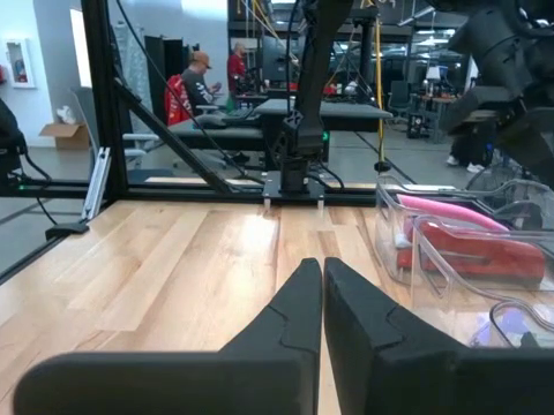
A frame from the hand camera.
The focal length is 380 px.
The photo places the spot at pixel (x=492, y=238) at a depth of 449mm.
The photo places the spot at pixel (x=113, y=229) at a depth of 634mm.
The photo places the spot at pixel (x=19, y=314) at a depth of 408mm.
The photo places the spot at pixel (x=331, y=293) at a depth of 87mm.
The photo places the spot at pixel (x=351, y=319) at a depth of 73mm.
